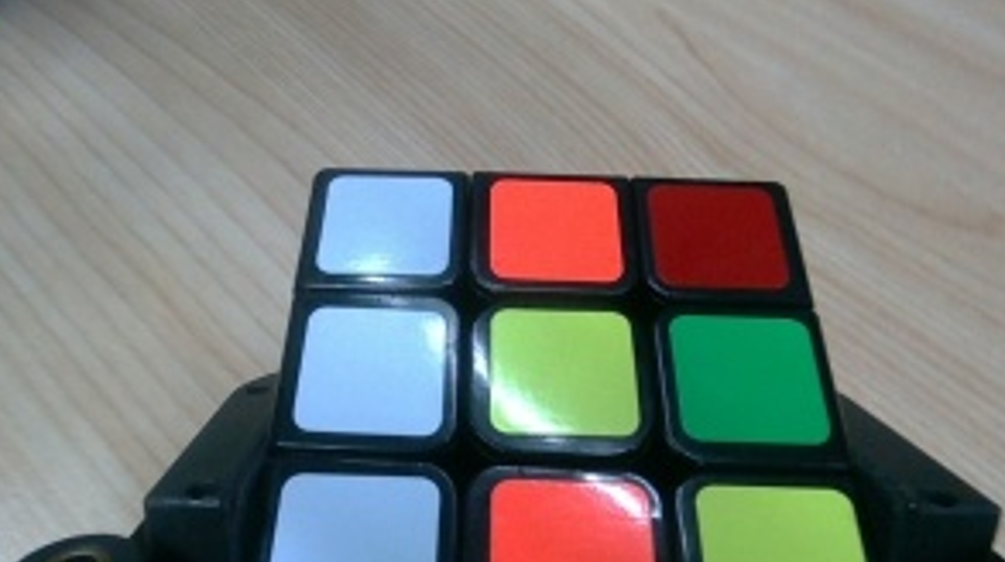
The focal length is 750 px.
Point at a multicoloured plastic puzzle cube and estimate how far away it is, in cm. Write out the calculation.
Location: (564, 553)
Endpoints: (272, 450), (845, 450)
Apparent size = 845 - 272 = 573 px
True size ≈ 4.9 cm
Distance = focal length · true size / apparent size = 750 · 4.9 / 573 = 6.4 cm
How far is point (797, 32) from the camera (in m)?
0.193
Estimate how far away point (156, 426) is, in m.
0.135
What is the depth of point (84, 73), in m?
0.180
